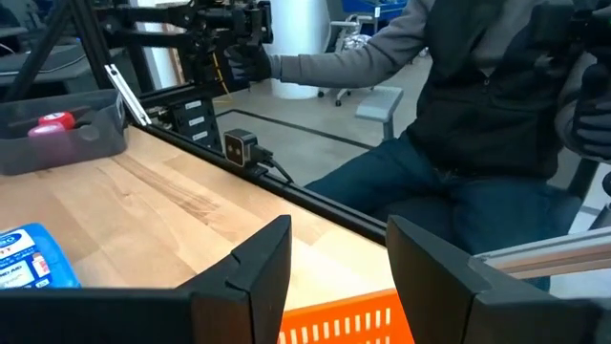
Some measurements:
**Question:** How far should the hand move laterally to line up with the blue first-aid box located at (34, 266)? (in cm) No need to be exact. Use signs: + is left.
**Answer:** 25

**Question:** how much further forward from the gripper tips to the blue first-aid box
(in cm) No need to be exact.
**Answer:** 13

